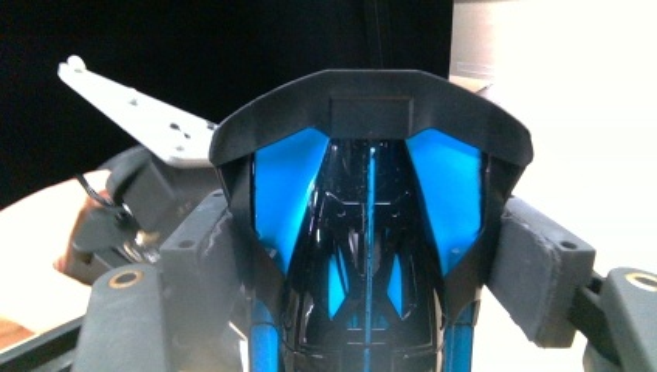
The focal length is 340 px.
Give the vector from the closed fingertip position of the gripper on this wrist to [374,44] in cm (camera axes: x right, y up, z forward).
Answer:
(20.6, 66.4, 145.1)

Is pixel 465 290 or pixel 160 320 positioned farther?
pixel 465 290

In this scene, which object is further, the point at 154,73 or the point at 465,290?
the point at 154,73

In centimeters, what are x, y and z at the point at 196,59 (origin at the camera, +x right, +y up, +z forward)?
(-39.0, 37.2, 99.2)

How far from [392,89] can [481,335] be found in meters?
0.242

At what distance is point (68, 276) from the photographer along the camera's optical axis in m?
0.134

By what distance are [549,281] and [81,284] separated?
0.158 m

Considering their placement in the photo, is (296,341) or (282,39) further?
(282,39)

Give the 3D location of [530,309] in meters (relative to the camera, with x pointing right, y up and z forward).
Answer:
(0.041, -0.025, 0.068)

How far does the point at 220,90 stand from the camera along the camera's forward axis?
1.075m

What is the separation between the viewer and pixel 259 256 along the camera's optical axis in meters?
0.073

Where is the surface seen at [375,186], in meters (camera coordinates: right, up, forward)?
(0.010, 0.000, 0.071)

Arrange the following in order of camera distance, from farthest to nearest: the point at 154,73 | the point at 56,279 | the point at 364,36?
the point at 364,36, the point at 154,73, the point at 56,279

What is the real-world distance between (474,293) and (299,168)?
0.049 metres

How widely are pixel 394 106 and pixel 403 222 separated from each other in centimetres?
2.5

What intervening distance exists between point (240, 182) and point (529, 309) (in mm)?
65

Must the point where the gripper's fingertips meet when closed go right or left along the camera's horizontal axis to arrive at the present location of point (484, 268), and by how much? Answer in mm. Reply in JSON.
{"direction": "right", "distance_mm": 28}

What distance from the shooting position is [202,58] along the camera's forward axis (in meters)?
1.004

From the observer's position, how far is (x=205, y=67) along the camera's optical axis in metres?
1.019

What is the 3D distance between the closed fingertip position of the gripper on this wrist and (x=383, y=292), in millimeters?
42

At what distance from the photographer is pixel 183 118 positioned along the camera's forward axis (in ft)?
0.492

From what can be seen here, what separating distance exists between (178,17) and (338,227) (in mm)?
1058

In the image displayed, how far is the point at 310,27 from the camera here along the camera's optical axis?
1.308 meters

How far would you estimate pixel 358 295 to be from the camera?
7.4 cm

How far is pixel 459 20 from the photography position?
4.131 feet

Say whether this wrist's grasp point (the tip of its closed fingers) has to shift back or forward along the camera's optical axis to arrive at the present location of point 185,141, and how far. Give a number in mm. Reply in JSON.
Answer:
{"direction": "forward", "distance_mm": 25}

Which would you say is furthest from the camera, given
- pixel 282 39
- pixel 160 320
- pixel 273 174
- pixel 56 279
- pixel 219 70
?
pixel 282 39
